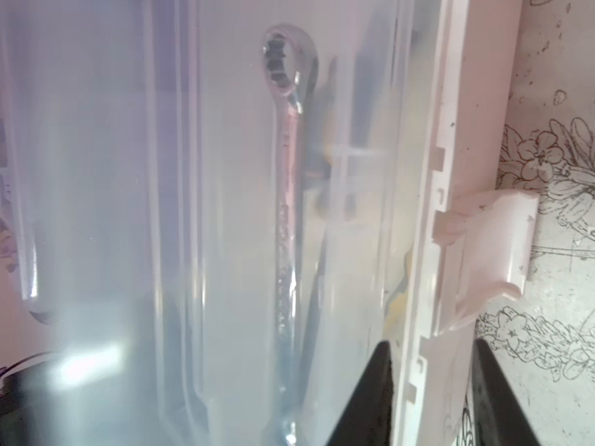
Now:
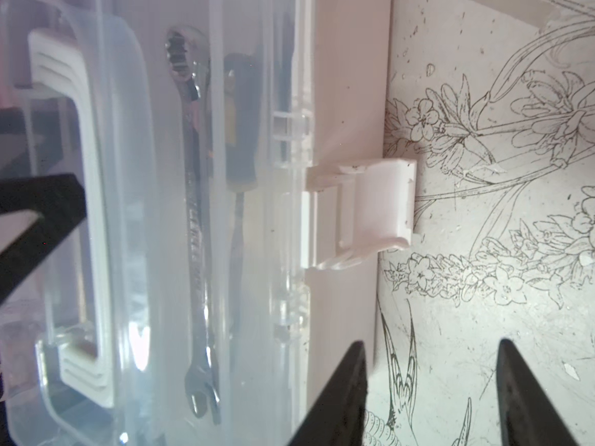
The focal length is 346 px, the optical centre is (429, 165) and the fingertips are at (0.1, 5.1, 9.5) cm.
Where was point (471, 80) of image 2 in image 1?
out of view
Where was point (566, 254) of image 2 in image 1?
out of view
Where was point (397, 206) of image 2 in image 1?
[510, 247]
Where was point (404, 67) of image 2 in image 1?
[524, 89]
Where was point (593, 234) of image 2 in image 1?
out of view
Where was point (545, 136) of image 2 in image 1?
out of view
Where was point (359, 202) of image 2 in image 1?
[477, 245]
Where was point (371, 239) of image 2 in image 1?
[480, 283]
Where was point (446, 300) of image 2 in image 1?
[542, 370]
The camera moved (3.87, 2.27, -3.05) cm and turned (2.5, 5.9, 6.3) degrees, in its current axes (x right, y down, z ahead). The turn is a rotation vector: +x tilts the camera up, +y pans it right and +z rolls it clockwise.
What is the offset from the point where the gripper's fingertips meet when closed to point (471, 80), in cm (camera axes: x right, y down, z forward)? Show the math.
Match in image 1: out of view, so can't triangulate
Depth by eye ≈ 18.2 cm
Right of the camera ≈ 2.2 cm
Down from the camera ≈ -4.2 cm
Offset = (right, down, depth) - fingertips = (2.2, -4.2, 18.2) - (0.1, 5.1, 9.5) = (2.1, -9.3, 8.7) cm
Would the fingertips close on that exact spot? no
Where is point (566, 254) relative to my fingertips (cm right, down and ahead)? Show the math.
Match in image 1: out of view, so can't triangulate
Depth by eye ≈ 17.0 cm
Right of the camera ≈ 6.7 cm
Down from the camera ≈ 4.1 cm
Offset = (right, down, depth) - fingertips = (6.7, 4.1, 17.0) - (0.1, 5.1, 9.5) = (6.6, -1.0, 7.5) cm
Would the fingertips close on that exact spot? no
